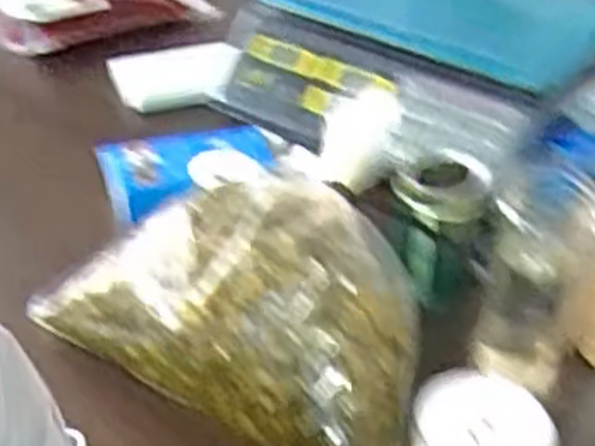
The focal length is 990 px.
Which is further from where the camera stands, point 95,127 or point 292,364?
point 95,127

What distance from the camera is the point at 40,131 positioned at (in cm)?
120.0

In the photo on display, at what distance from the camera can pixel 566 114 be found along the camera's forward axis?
0.904 meters

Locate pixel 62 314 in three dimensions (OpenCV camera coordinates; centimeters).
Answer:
(-18.1, 7.1, 76.3)

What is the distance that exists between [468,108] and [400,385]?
0.369 m

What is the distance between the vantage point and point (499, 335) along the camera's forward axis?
2.456 ft

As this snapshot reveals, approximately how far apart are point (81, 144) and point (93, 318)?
1.540ft

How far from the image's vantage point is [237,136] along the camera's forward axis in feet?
3.074

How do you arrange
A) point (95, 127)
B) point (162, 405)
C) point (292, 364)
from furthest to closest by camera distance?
point (95, 127), point (162, 405), point (292, 364)

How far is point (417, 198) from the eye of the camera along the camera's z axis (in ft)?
2.522

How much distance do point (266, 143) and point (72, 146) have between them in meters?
0.320

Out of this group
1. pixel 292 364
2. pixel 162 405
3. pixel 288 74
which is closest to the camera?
pixel 292 364

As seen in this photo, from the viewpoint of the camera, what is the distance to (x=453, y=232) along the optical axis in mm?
770

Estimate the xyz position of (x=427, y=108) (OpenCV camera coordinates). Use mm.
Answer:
(122, -107, 931)

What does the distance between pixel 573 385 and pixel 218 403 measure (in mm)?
275

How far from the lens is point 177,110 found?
42.09 inches

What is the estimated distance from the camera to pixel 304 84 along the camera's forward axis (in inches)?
39.79

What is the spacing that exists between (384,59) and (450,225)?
0.302 m

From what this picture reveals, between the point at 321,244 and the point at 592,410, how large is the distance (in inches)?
10.33

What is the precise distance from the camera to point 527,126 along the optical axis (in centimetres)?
91.0

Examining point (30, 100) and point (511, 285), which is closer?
point (511, 285)

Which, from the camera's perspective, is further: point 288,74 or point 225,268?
point 288,74

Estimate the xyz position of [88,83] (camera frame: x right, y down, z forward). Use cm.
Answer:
(-23.7, -15.8, 112.9)
